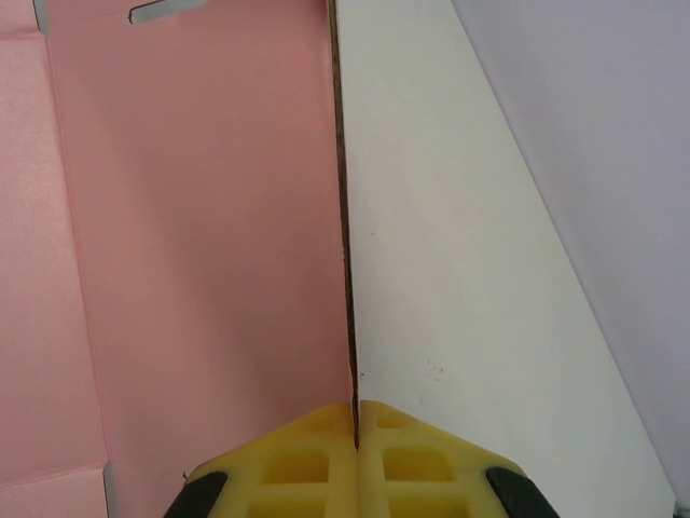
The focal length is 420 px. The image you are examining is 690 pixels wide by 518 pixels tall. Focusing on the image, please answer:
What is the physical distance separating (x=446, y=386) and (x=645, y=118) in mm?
317

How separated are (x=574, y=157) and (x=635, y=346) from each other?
21.9cm

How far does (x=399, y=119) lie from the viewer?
337 mm

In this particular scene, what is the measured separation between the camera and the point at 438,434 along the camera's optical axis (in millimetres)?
75

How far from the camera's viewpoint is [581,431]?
0.400 meters

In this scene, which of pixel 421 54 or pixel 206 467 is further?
pixel 421 54

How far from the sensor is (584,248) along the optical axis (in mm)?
465

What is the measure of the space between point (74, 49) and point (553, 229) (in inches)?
17.69

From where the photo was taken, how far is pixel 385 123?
1.066 ft

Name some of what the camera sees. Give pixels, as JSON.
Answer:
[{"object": "slot cut", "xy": [167, 10]}, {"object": "paper box", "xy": [195, 239]}]

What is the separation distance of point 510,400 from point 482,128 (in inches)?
10.07

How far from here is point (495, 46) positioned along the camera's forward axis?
45.8 cm

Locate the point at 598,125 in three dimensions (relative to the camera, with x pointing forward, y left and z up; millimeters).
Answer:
(418, -252, 133)

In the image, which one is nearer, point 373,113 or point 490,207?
point 373,113

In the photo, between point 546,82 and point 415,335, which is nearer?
point 415,335

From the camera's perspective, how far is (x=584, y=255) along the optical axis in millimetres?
468

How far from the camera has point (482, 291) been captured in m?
0.352

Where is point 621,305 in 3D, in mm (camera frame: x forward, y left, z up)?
(456, -300, -52)
